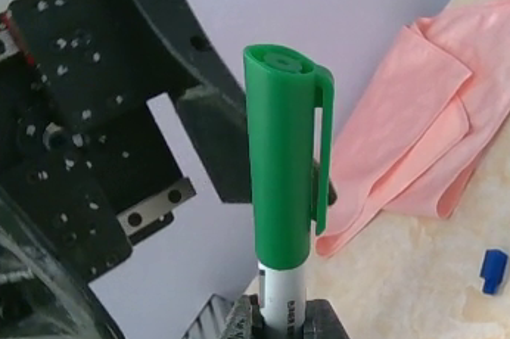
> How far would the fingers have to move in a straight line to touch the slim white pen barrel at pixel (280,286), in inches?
roughly 1.3 inches
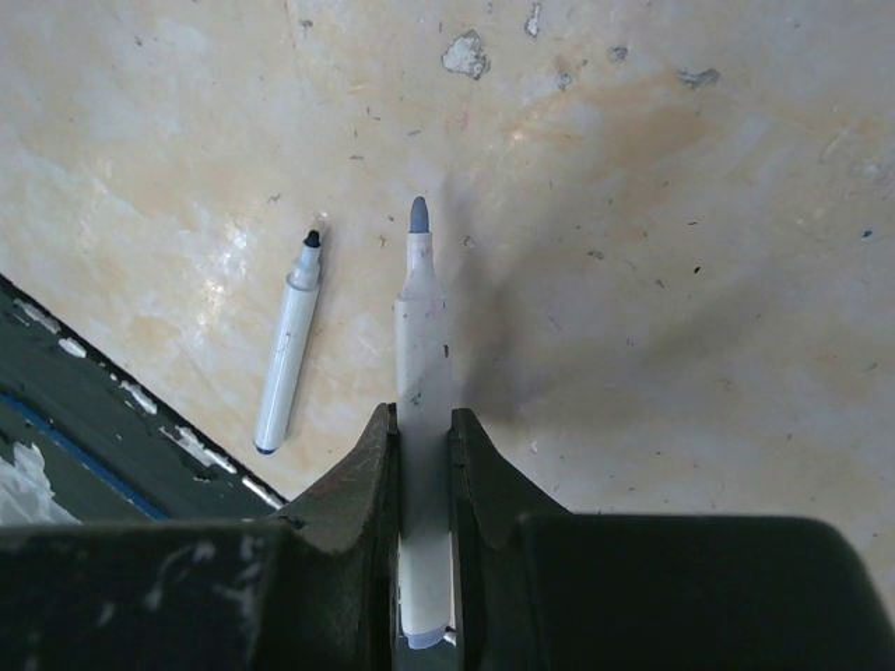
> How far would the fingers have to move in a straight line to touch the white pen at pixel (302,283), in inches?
roughly 1.9 inches
